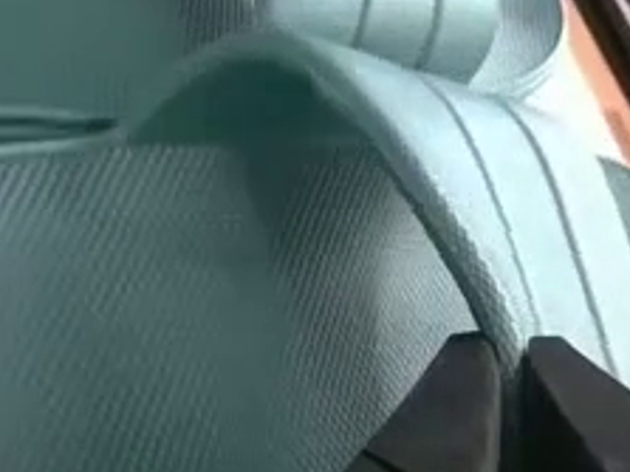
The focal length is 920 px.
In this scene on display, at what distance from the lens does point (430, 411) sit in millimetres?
84

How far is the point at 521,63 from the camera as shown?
0.740 feet

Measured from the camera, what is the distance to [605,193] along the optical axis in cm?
13.9

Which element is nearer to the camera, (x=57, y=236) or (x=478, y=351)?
(x=478, y=351)

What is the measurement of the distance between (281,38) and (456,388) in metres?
0.066

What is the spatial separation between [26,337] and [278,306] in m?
0.039

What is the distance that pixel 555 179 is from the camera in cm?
13.0

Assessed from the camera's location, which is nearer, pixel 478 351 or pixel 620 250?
pixel 478 351

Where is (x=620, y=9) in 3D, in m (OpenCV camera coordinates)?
(0.131, -0.097, 0.379)

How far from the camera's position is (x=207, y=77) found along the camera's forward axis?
152 millimetres

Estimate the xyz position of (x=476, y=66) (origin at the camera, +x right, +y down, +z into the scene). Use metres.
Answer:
(0.036, -0.037, 0.199)

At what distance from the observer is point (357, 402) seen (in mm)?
153

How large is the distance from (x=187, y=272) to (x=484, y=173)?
0.055m

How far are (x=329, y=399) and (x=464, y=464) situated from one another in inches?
3.10

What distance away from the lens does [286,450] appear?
0.145m

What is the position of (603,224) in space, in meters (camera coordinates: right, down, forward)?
(0.043, -0.002, 0.134)

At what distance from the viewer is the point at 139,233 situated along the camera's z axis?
152 millimetres

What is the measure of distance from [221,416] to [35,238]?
0.038m

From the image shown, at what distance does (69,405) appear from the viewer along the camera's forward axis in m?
0.135

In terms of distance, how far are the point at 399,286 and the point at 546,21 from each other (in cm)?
10.9
